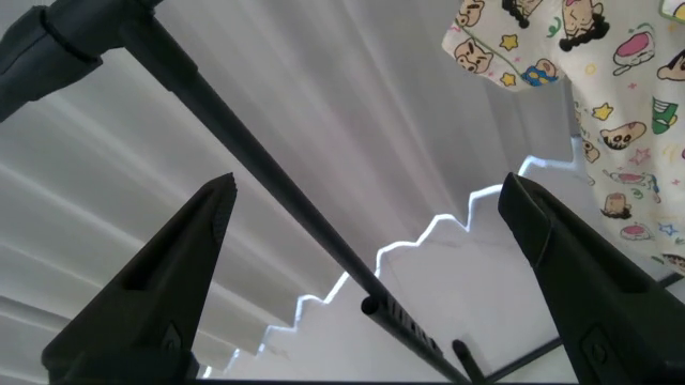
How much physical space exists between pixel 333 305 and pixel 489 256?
583 millimetres

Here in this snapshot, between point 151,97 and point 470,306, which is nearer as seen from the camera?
point 151,97

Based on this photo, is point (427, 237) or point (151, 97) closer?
point (151, 97)

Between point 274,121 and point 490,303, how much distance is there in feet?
2.69

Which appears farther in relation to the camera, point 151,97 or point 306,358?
point 306,358

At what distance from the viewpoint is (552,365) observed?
34.53 inches

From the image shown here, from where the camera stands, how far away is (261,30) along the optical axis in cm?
74.1

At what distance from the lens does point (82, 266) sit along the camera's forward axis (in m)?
0.90

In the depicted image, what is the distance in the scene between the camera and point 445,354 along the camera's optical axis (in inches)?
40.25

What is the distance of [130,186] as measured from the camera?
0.84m

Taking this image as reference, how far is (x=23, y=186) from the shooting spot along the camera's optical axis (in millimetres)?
744

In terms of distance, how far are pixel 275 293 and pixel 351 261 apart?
37.69 inches

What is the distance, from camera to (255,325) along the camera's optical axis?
1.31 m

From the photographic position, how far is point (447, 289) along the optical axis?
1134 mm

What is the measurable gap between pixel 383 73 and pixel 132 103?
22.92 inches

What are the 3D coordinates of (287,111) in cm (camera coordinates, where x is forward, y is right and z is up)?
(87.1, -13.4, 20.7)

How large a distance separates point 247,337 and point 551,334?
1005 mm

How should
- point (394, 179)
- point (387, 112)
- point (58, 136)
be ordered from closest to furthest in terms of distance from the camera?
point (58, 136) < point (387, 112) < point (394, 179)

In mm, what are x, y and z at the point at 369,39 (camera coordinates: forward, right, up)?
(810, 68, 364)

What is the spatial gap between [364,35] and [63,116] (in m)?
0.67

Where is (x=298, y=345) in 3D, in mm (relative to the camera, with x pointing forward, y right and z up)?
(1271, -157, -560)

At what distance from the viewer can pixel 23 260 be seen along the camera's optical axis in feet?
2.75

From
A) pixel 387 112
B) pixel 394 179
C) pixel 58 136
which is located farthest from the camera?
pixel 394 179
